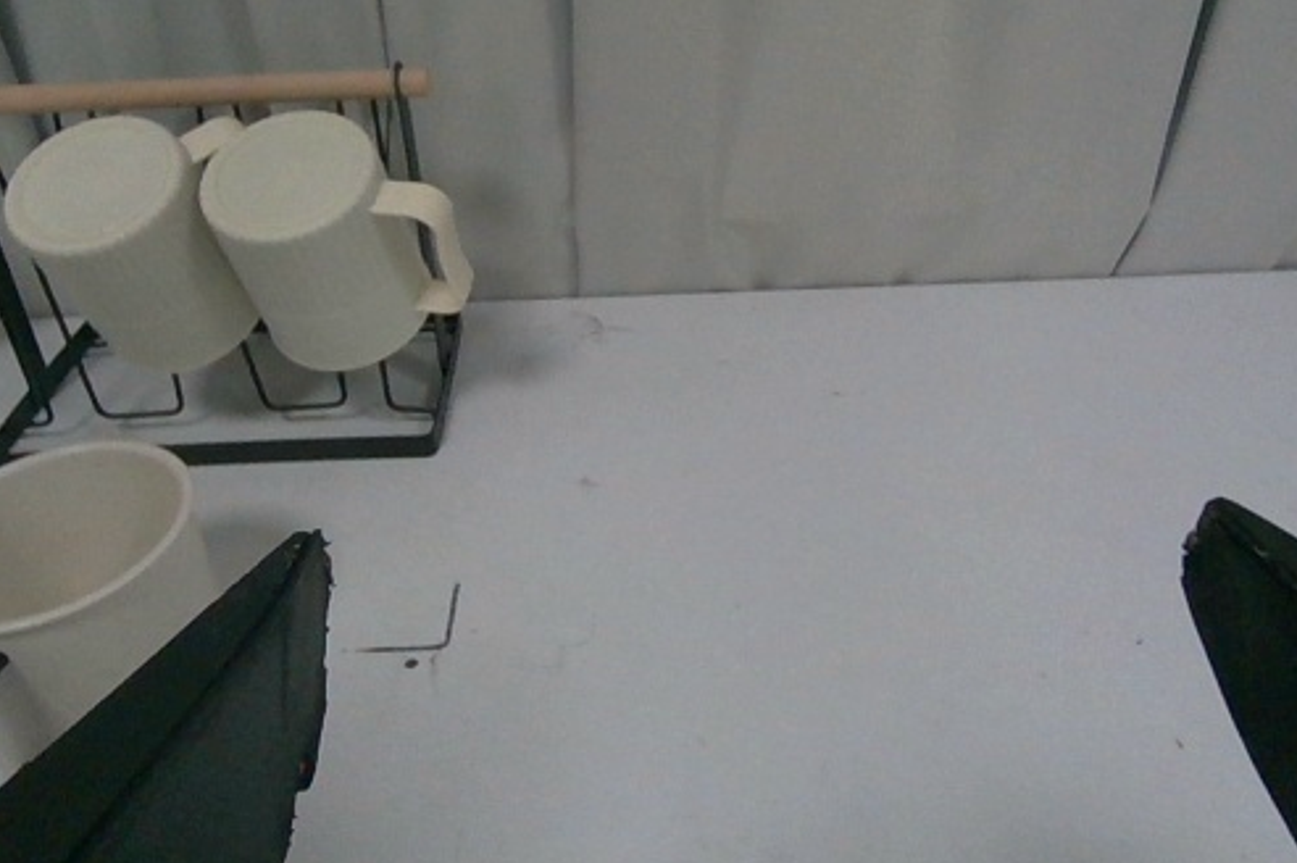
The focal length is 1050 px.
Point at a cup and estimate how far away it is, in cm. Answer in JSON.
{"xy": [309, 222], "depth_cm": 42.6}
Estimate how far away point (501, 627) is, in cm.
43.0
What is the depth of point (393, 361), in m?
0.584
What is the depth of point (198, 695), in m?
0.075
